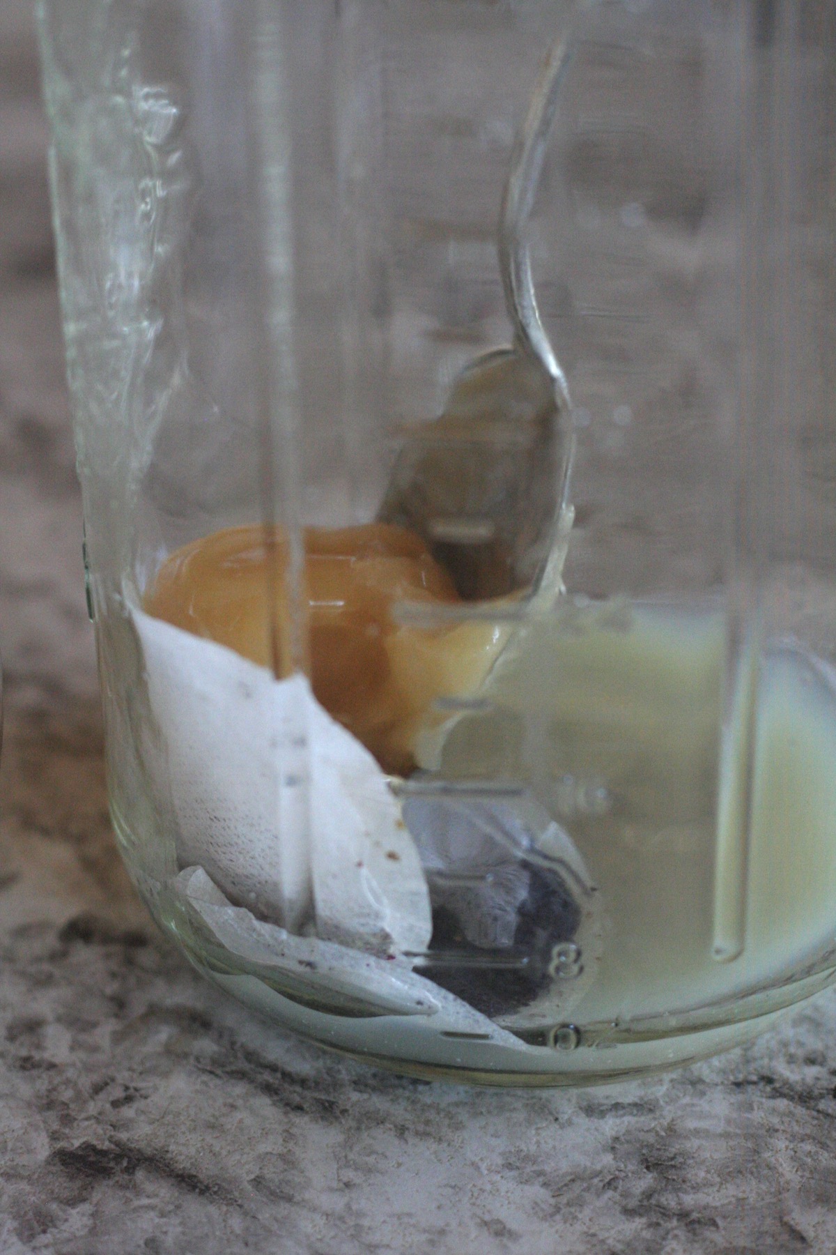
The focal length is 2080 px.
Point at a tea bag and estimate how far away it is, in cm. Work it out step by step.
Location: (326, 968)
Opposite edges: (175, 900), (524, 1048)
Size in the image = √((524 - 175)² + (1048 - 900)²) = 379 px
Actual size ≈ 5.1 cm
Depth = focal length × actual size / size in the image = 2080 × 5.1 / 379 = 28.0 cm
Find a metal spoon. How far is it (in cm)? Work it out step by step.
Location: (499, 415)
Opposite edges: (469, 596), (555, 43)
Size in the image = √((555 - 469)² + (596 - 43)²) = 560 px
Actual size ≈ 7.6 cm
Depth = focal length × actual size / size in the image = 2080 × 7.6 / 560 = 28.2 cm
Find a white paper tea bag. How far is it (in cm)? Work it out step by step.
Location: (281, 798)
Opposite edges: (131, 613), (406, 952)
Size in the image = √((406 - 131)² + (952 - 613)²) = 437 px
Actual size ≈ 5.8 cm
Depth = focal length × actual size / size in the image = 2080 × 5.8 / 437 = 27.6 cm
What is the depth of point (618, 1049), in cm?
27.9
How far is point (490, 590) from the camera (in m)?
0.281
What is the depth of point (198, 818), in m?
0.285
